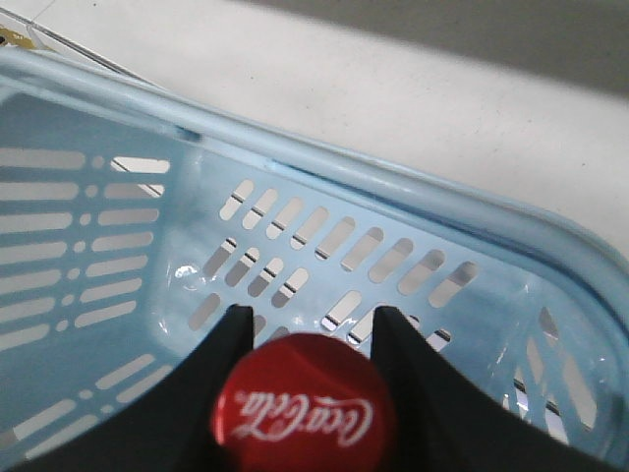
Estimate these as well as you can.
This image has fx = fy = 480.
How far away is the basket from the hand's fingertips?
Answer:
about 0.242 metres
